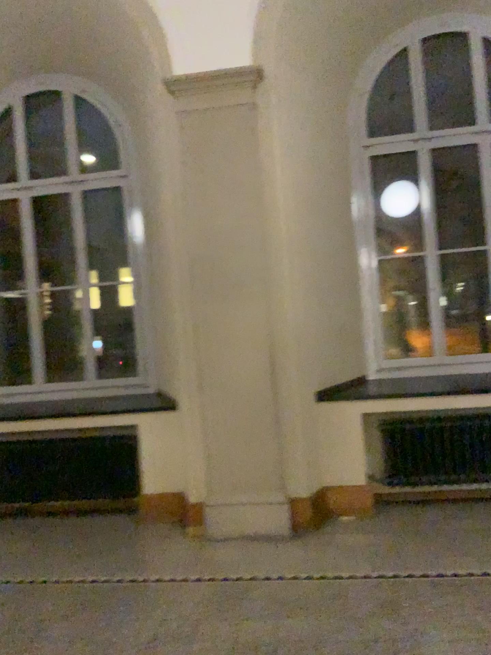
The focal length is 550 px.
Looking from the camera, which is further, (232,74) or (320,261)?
(320,261)

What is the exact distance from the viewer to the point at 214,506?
3.90 metres

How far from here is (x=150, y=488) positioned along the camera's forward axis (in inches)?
175

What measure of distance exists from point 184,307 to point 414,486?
7.39 feet

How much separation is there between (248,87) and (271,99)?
20 centimetres

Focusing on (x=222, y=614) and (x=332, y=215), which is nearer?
(x=222, y=614)

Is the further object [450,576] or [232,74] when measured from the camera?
[232,74]

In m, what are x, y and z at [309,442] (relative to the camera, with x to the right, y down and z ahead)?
(0.48, 0.91, 4.07)

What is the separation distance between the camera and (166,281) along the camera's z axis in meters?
4.10

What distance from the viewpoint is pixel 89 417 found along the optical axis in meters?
4.48

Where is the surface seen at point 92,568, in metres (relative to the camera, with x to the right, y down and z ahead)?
(-0.97, 1.58, 3.49)

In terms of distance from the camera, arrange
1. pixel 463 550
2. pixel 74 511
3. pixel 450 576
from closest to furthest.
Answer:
pixel 450 576 → pixel 463 550 → pixel 74 511

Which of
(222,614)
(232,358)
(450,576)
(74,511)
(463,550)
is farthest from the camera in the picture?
(74,511)

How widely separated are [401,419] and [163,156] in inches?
109

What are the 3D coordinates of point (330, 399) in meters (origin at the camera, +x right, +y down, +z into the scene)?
(0.67, 0.61, 4.27)

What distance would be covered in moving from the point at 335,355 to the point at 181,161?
201 cm

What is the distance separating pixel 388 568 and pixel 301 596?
59 centimetres

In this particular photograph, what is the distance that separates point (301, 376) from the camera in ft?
13.4

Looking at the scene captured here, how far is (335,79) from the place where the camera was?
4.91 meters

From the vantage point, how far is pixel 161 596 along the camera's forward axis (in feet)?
10.0

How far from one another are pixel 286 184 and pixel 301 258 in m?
0.57

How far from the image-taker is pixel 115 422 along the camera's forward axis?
4480mm

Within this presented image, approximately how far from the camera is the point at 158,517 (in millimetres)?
4262
